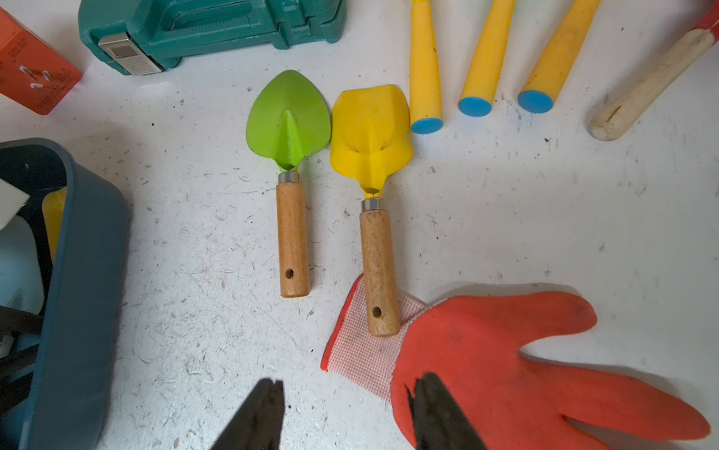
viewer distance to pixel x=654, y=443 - 20 centimeters
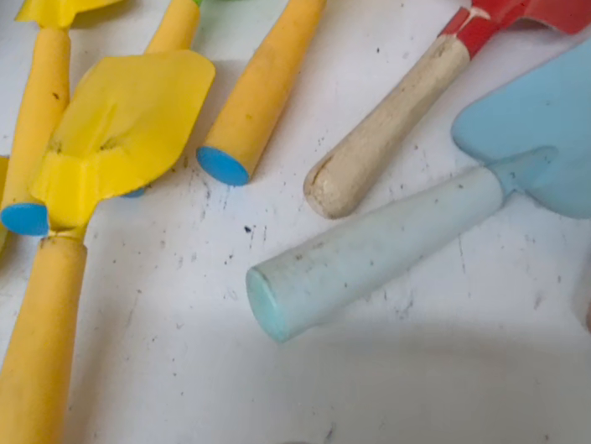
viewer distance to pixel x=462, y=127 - 25 centimeters
